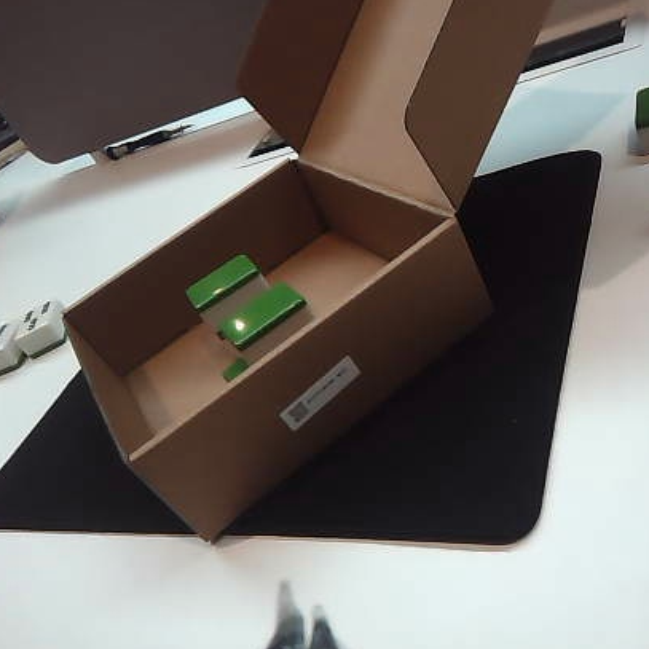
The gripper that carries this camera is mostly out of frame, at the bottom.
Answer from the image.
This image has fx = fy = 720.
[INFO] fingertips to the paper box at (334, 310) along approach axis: 22 centimeters
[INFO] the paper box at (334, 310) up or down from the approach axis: down
